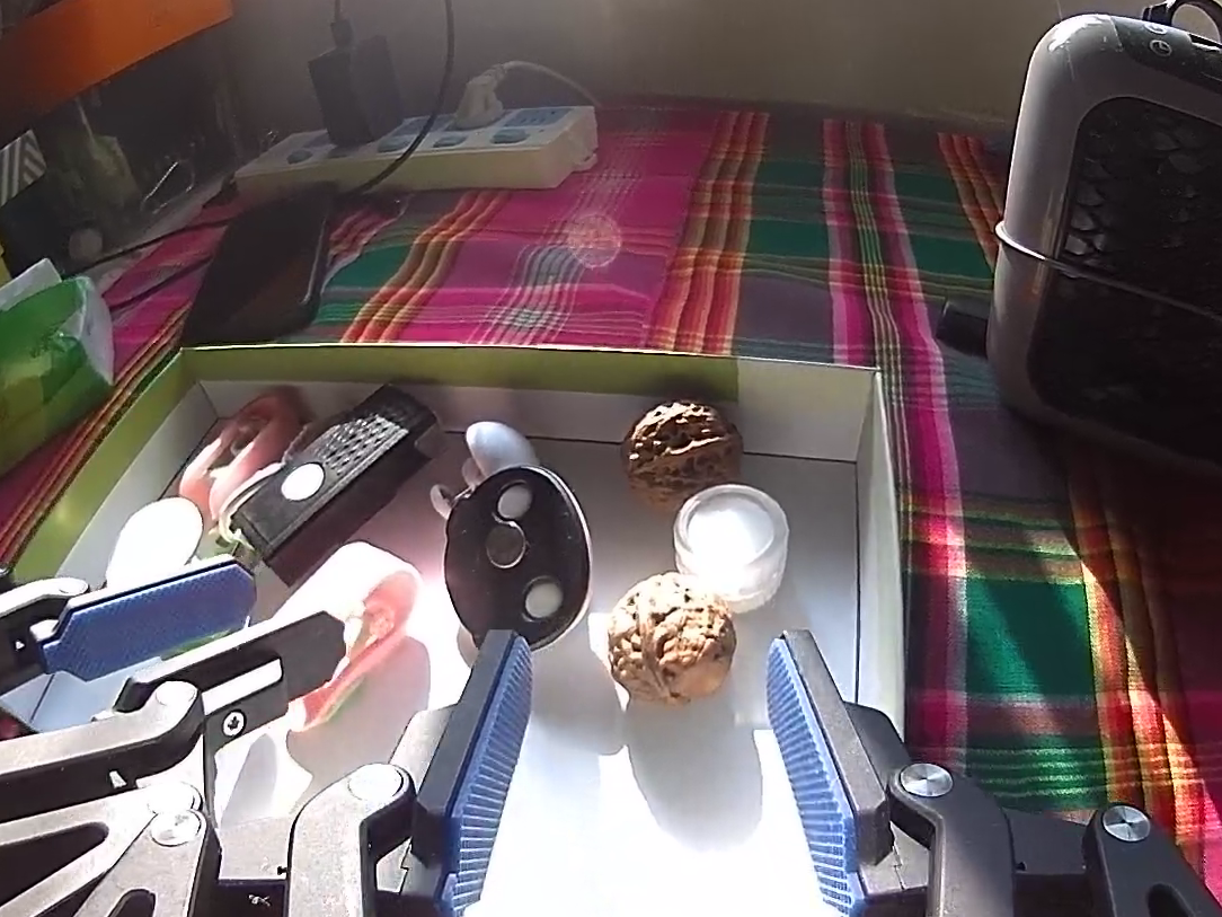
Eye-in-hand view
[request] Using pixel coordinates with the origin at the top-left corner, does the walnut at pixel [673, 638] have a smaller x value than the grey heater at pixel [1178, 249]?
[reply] yes
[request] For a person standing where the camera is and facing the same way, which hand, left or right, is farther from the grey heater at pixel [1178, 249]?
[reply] left
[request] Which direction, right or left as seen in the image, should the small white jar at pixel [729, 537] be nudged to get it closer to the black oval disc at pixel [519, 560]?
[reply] left
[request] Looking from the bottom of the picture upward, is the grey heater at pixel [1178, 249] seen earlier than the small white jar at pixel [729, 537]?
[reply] no
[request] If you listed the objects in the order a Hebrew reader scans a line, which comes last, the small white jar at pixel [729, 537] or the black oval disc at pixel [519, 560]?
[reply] the black oval disc
